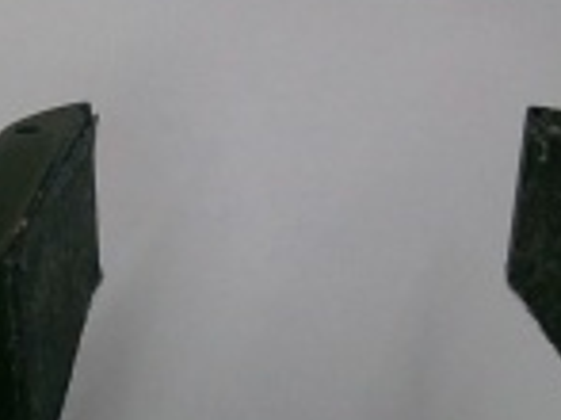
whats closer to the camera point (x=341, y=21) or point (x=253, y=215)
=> point (x=253, y=215)
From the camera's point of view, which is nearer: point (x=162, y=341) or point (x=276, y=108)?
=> point (x=162, y=341)
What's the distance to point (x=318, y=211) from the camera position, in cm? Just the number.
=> 18.5
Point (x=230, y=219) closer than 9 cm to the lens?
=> No
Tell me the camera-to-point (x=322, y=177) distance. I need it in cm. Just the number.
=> 18.8
